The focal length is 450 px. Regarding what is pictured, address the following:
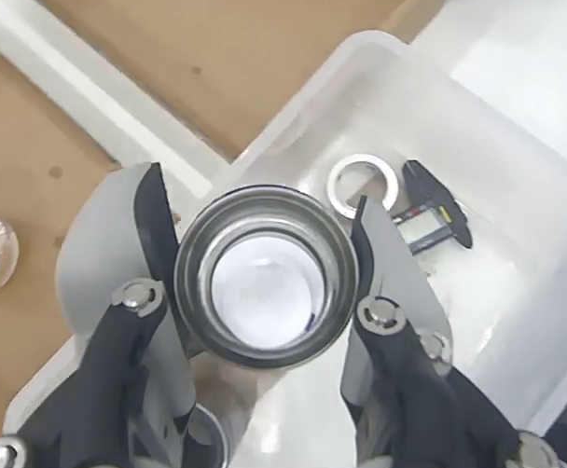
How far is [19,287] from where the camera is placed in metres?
0.326

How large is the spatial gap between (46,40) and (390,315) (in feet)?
1.313

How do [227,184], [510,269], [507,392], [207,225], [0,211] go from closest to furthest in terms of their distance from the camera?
[207,225] < [227,184] < [507,392] < [510,269] < [0,211]

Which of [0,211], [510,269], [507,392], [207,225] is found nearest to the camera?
[207,225]

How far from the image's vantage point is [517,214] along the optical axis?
30.1 cm

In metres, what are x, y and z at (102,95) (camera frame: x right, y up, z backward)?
(-0.150, 0.114, -0.353)

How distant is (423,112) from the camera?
0.276 m

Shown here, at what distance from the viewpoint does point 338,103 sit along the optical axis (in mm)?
292

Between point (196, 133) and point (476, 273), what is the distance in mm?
225

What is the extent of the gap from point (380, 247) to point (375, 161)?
21.3 centimetres

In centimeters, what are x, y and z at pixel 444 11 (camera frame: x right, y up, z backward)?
(13.1, 18.1, -35.4)

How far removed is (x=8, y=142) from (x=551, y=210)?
0.395 metres

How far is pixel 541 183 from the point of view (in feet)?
0.818

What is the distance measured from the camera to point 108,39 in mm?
361

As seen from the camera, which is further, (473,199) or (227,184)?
(473,199)

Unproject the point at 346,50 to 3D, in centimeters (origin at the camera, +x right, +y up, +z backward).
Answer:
(3.6, 10.2, -24.5)

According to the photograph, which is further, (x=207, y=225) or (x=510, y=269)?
(x=510, y=269)

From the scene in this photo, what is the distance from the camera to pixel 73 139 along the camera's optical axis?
34.4 cm

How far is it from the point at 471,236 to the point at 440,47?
0.505ft

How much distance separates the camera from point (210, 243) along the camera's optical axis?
0.365 ft

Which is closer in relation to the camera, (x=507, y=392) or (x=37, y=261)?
(x=507, y=392)

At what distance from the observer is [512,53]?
345mm

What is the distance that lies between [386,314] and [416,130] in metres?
0.236
